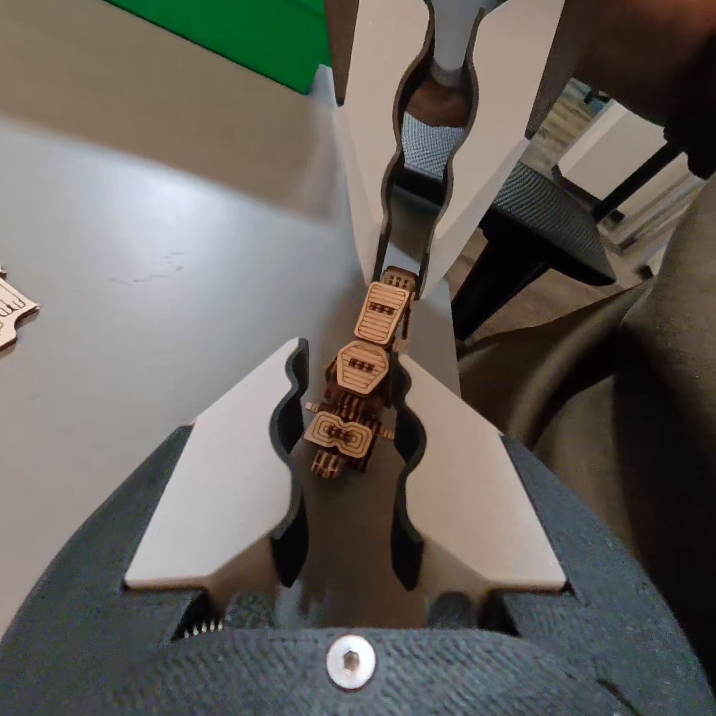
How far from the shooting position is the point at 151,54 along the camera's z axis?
0.859ft

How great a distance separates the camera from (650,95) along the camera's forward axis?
0.283m

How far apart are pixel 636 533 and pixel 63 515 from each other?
203 mm

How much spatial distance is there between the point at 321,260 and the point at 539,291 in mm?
1761

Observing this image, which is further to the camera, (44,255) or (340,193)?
(340,193)

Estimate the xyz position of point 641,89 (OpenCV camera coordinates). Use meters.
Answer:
(0.187, -0.175, 0.280)

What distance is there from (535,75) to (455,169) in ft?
0.119

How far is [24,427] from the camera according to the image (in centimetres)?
12.9

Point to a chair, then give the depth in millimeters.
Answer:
[541,216], 326 millimeters

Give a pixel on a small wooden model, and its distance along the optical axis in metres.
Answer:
(363, 369), 0.143 metres

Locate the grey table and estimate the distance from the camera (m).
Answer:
[112,179], 0.198 m

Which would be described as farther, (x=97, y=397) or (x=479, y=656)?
(x=97, y=397)

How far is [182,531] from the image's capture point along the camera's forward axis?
2.70 inches

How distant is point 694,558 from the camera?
130mm

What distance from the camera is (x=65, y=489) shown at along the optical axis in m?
0.125

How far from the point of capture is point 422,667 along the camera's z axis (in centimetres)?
4.7

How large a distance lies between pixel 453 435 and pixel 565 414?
14.4 centimetres

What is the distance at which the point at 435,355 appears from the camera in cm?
24.0

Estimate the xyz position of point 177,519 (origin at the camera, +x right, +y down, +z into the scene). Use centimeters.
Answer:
(-3.3, 3.0, 7.1)

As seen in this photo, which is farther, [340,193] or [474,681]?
[340,193]
